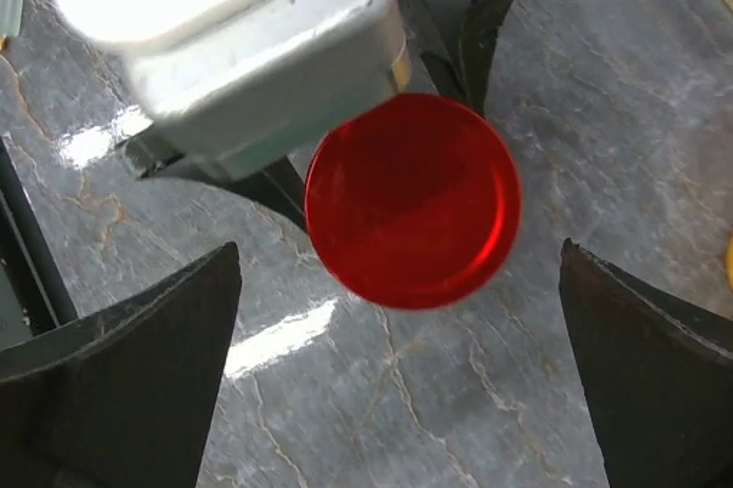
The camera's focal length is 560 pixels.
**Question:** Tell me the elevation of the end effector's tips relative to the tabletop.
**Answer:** around 139 millimetres

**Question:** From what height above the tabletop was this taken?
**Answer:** around 288 millimetres

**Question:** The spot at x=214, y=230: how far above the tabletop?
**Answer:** around 0 millimetres

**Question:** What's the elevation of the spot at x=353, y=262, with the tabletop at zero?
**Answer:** around 129 millimetres

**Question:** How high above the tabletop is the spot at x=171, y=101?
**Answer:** around 209 millimetres

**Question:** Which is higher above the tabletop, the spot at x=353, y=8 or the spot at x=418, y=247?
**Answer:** the spot at x=353, y=8

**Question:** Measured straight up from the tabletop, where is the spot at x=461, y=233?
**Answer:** around 129 millimetres

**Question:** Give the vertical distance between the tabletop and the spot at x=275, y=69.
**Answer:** around 208 millimetres

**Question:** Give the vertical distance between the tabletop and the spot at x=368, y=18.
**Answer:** around 208 millimetres

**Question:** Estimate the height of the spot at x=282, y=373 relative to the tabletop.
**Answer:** around 0 millimetres

